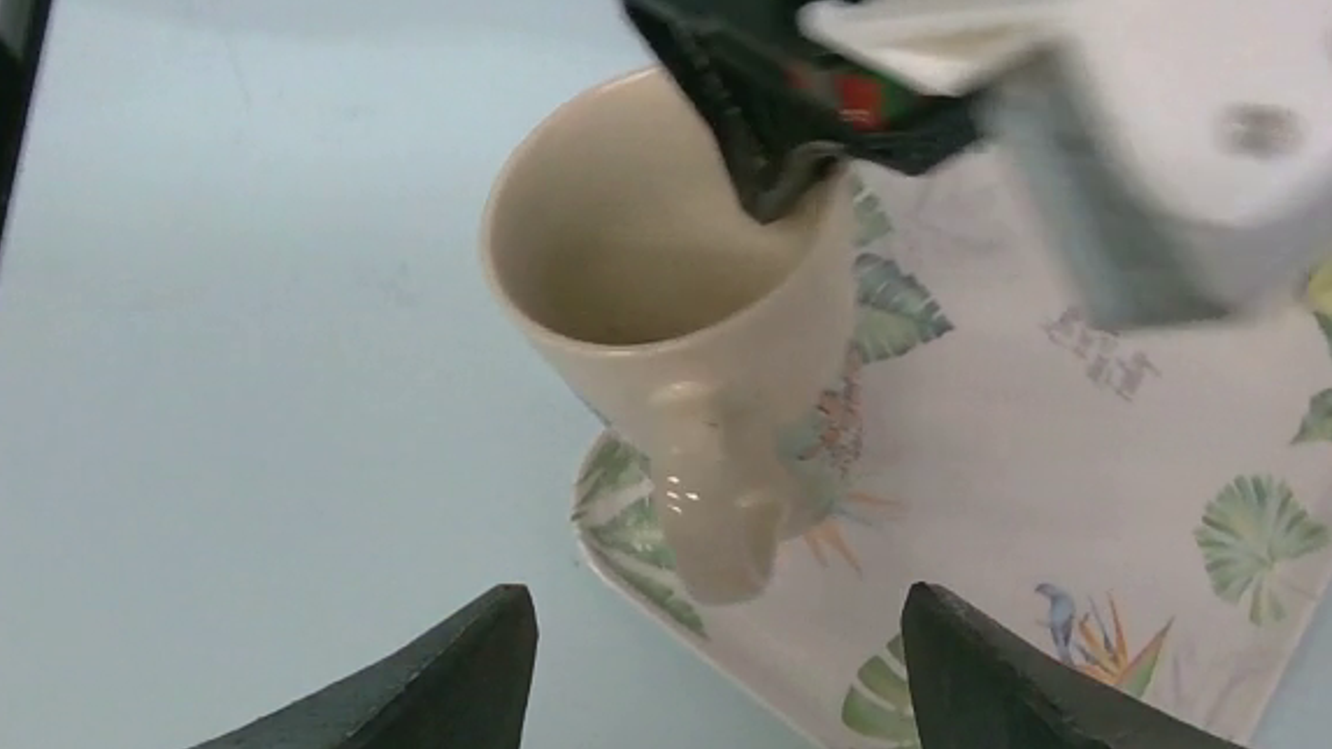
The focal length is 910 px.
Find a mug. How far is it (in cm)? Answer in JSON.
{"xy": [598, 219], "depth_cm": 25.7}
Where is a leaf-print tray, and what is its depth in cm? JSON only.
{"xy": [1144, 498], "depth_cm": 42.6}
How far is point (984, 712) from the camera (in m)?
0.107
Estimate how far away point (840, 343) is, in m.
0.254
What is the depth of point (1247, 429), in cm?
44.4
